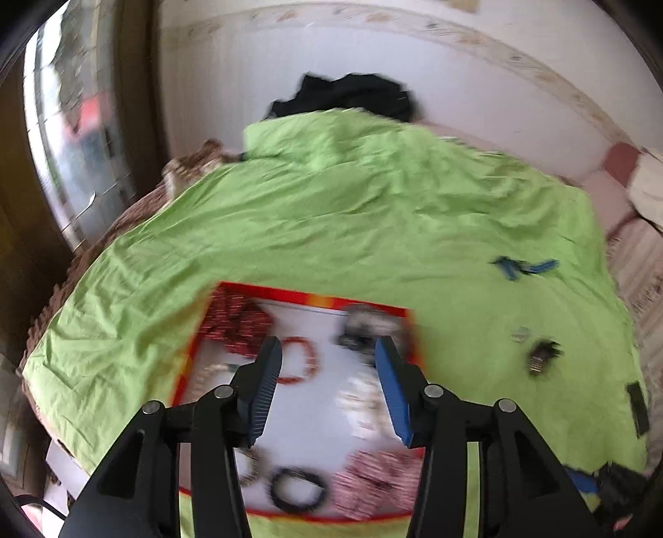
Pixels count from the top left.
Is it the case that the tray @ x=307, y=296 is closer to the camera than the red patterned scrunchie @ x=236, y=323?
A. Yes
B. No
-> B
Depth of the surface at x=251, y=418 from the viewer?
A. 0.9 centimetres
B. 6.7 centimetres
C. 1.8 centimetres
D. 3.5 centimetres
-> B
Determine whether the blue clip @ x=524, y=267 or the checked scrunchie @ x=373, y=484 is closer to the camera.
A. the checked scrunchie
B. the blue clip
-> A
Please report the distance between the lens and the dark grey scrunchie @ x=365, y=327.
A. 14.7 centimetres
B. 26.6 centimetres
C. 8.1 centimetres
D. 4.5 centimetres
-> B
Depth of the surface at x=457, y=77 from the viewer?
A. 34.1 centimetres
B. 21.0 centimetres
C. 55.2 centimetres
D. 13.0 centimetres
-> C
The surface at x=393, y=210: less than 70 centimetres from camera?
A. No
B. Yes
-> B
